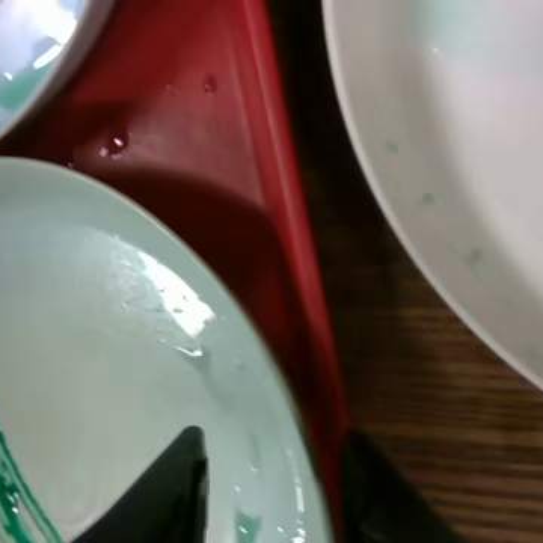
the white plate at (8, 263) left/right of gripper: left
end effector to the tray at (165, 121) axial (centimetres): 5.7
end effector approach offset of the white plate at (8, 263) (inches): 2.4
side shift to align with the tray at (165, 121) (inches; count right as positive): -1.1
